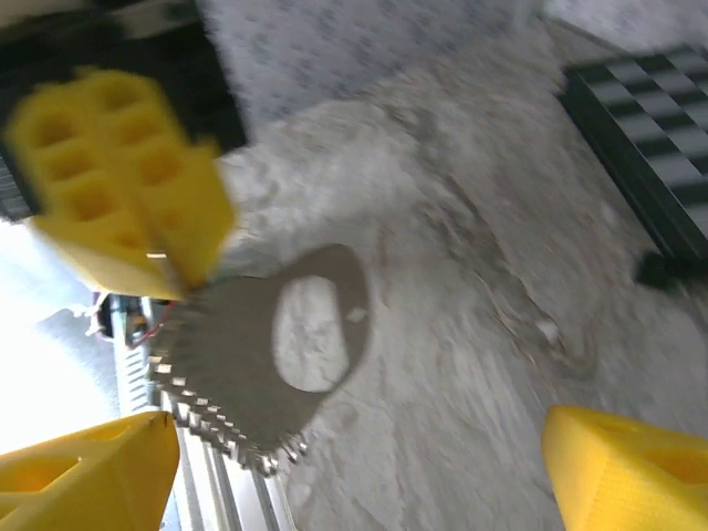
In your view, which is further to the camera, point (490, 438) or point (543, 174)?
point (543, 174)

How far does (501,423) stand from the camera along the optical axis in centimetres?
37.9

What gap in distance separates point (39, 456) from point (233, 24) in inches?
27.94

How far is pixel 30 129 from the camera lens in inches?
4.42

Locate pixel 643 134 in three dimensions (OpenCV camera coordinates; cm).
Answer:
(34.4, -15.8, 51.2)

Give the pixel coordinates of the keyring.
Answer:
[299,332]

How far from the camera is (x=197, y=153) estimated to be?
0.391 feet

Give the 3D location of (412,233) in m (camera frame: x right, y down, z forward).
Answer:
(0.069, -0.039, 0.526)

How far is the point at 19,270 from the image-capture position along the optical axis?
1.955ft

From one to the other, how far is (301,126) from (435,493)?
562 millimetres

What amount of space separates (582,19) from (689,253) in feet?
1.840

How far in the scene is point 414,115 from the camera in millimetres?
673

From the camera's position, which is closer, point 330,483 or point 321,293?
point 330,483

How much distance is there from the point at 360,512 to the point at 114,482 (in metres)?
0.331

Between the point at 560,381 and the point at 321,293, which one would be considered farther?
the point at 321,293

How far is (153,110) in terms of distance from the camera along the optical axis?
0.120m

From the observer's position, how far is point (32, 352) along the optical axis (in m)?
0.506

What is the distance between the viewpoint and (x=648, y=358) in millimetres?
392
